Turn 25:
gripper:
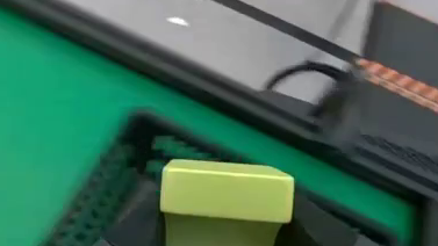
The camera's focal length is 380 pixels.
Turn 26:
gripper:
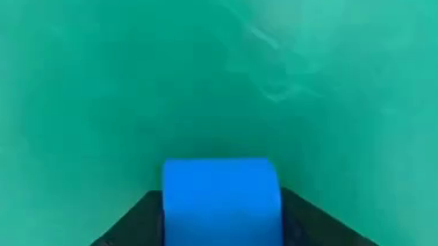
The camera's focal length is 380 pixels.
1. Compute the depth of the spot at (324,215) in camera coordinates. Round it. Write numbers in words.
Nine centimetres.
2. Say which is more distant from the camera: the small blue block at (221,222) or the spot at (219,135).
The spot at (219,135).
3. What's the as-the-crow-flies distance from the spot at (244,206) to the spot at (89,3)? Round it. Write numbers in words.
Seven centimetres.
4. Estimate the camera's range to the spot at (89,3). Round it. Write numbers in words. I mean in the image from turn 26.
Ten centimetres.
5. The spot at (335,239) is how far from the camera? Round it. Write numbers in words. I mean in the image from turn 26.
Eight centimetres.
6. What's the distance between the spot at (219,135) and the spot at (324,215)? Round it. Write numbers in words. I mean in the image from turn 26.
Four centimetres.
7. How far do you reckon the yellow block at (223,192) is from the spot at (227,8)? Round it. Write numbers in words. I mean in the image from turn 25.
One hundred fifty-eight centimetres.
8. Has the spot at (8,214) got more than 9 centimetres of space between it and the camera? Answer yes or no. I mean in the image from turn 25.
Yes.
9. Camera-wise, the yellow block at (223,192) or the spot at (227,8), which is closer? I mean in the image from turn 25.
The yellow block at (223,192).
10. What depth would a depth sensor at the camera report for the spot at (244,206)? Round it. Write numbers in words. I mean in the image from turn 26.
Nine centimetres.
